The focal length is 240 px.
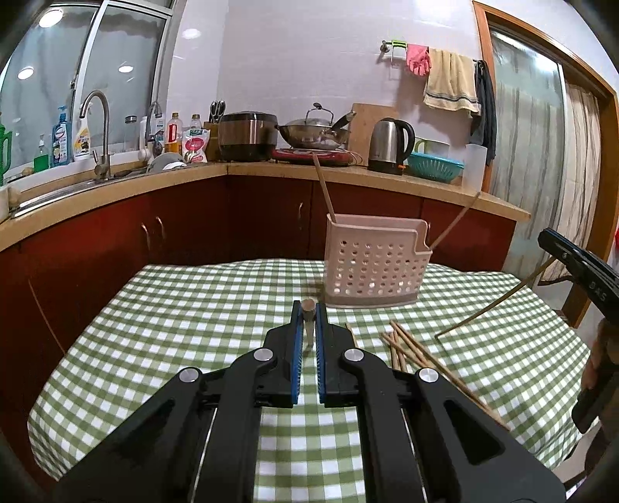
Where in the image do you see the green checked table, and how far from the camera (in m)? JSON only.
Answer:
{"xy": [194, 310], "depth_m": 0.358}

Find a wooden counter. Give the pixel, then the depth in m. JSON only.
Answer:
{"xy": [386, 179], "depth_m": 0.698}

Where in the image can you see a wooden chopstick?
[308, 306]

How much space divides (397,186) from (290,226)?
407 millimetres

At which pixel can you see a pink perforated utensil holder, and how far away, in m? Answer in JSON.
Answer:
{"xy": [373, 267], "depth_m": 0.372}

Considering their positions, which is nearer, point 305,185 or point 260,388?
point 260,388

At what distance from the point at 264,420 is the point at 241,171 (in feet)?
2.746

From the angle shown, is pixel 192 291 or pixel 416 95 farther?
pixel 416 95

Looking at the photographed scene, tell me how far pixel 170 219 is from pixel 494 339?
2.879 ft

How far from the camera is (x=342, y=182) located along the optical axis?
747 mm

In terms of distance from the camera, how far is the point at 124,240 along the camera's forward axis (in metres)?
0.488

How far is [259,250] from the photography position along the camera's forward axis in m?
0.969

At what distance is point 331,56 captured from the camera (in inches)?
41.45

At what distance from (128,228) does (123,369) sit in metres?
0.425

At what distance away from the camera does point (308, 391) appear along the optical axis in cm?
24.4

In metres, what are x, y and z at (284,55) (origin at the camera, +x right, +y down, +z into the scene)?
(-0.159, -1.213, 1.122)

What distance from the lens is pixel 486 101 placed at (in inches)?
31.16

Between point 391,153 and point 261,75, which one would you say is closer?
point 391,153

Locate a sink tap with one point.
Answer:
(106, 132)

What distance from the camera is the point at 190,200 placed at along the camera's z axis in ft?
2.375

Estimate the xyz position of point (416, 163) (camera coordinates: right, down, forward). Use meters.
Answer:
(0.474, -0.382, 0.939)

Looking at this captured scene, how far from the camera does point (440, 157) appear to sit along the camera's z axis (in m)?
0.924
